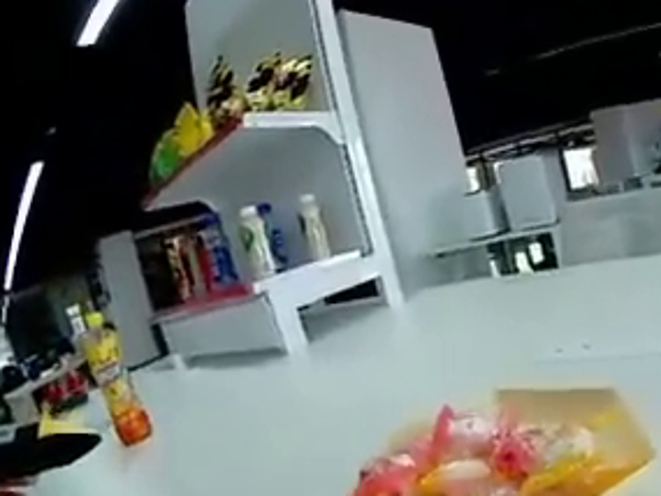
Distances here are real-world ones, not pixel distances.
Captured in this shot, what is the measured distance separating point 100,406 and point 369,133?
2242mm

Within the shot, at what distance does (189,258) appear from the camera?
1514 millimetres

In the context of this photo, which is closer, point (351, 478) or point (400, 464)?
point (400, 464)

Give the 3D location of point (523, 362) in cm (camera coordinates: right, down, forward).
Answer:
(22.4, 13.4, 53.0)

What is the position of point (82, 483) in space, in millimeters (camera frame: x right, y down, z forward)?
(-404, 315, 615)

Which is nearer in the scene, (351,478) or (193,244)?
(351,478)

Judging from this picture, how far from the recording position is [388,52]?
328.0cm

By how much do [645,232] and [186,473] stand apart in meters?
1.051

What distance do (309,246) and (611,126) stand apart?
20.457 ft

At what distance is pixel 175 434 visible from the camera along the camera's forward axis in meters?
0.710

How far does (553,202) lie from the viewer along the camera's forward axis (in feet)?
7.734

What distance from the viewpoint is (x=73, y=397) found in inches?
54.37

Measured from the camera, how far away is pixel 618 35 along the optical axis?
4087 millimetres

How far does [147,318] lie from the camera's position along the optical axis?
6874mm

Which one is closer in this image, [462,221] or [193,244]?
[193,244]

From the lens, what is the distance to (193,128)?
130.2 centimetres

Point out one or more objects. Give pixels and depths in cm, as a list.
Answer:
- orange bottle (117,392): 72.4 cm
- bowl (611,434): 27.8 cm

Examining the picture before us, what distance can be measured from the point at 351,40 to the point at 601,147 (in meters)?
4.532
